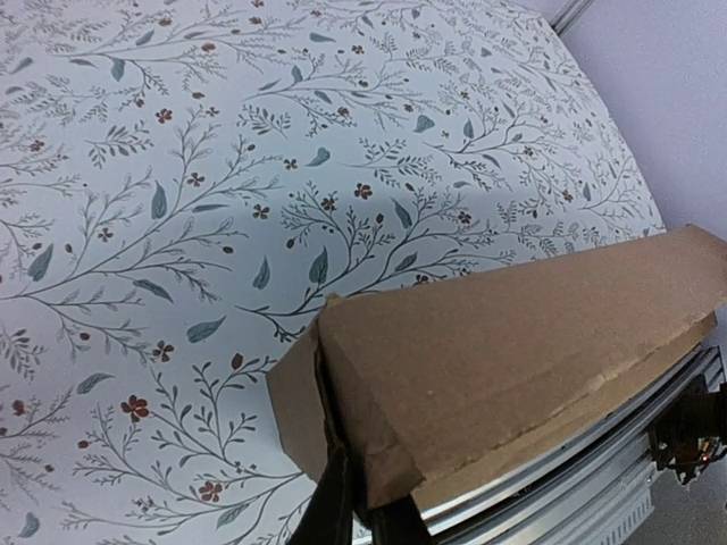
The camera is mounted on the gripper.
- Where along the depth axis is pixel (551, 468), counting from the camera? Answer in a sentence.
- From where the picture was taken, pixel (551, 468) is about 31.3 cm away.
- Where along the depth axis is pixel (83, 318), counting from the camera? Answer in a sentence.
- From where the picture was taken, pixel (83, 318) is about 23.2 cm away.
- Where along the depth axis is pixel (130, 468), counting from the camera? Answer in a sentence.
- From where the picture was taken, pixel (130, 468) is about 20.9 cm away.
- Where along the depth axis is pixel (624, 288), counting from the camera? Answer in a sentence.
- From where the picture was taken, pixel (624, 288) is about 13.6 cm away.
